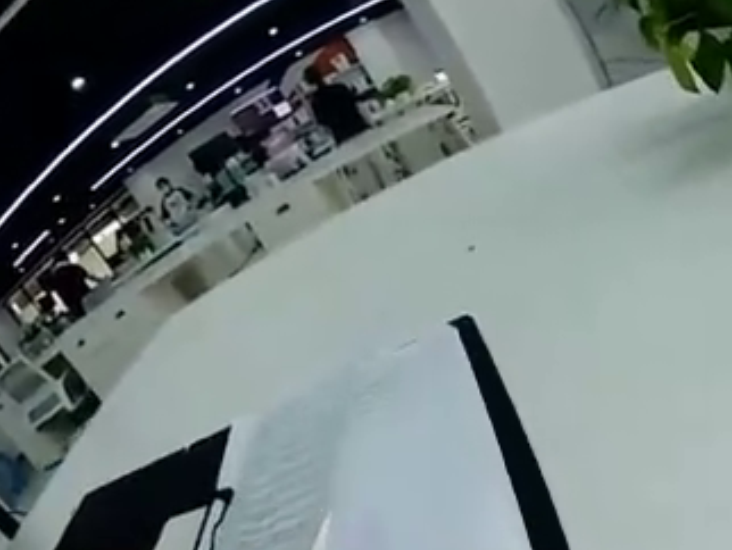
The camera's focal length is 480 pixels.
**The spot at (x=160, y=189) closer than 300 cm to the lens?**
no

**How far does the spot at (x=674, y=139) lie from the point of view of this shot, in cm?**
about 52.4 cm

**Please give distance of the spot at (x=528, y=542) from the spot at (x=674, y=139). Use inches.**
about 22.5 in

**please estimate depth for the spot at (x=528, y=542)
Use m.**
about 0.175 m

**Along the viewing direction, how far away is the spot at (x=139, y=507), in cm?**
about 37.8 cm

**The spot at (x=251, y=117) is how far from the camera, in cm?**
about 499.5 cm

